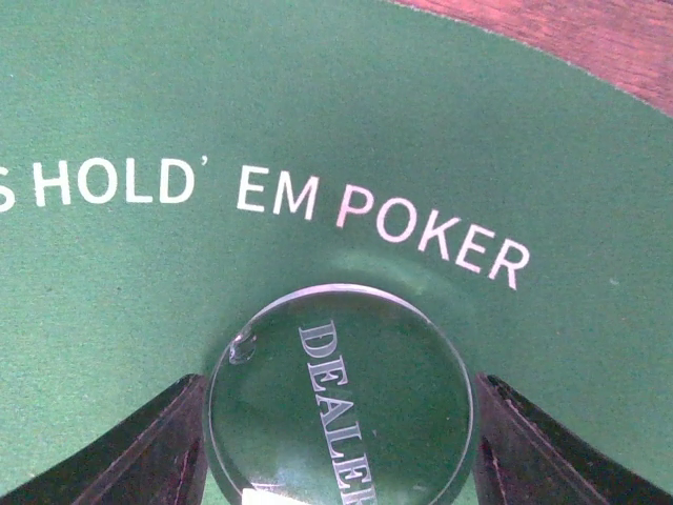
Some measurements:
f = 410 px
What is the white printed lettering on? The white lettering is on the green surface.
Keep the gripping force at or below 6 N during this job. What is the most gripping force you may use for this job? The most gripping force I may use is 6 N.
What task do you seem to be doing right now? Handling a poker dealer button
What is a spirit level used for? A spirit level is used to check whether a surface is level or upright.
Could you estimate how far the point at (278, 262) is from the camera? Around 9.7 cm.
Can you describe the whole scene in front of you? A round, see-through piece marked "DEALER" sits between two dark gripper fingers. Behind it is a green surface with white lettering that reads "HOLD' EM POKER". A reddish, wood-like edge shows in the upper right corner.
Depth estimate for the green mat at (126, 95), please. Around 9.7 cm.
